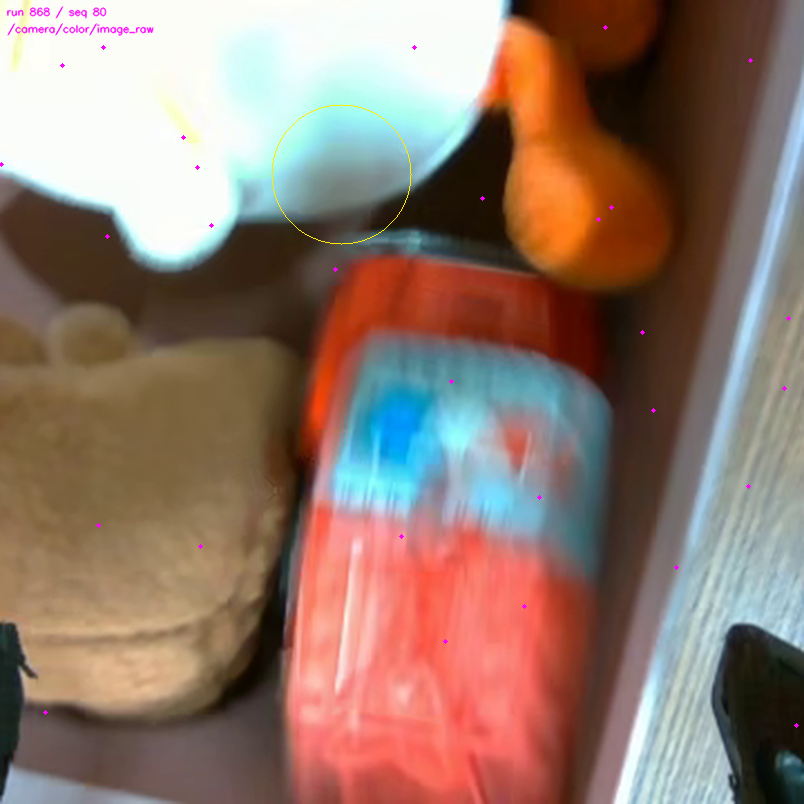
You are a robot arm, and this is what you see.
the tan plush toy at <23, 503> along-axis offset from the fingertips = 0.035 m
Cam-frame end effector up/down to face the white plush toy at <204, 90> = up
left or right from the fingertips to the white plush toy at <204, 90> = left
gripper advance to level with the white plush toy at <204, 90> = 0.066 m
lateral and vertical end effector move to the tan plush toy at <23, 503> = 0.061 m to the left, then 0.001 m up
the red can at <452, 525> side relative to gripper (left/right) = right
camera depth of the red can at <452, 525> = 0.120 m
